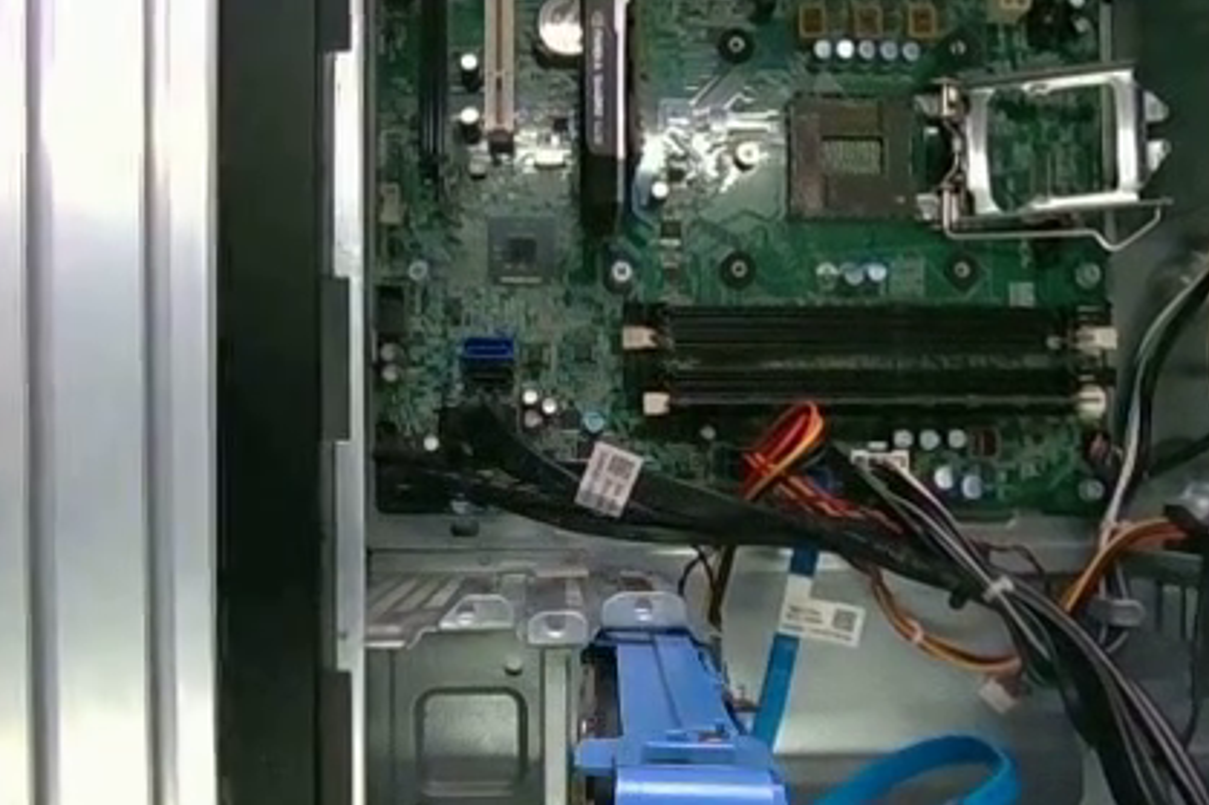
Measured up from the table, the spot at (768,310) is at twenty-one millimetres.
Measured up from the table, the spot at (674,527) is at eighty-four millimetres.
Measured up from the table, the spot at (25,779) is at zero millimetres.
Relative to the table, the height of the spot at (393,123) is seventeen millimetres.
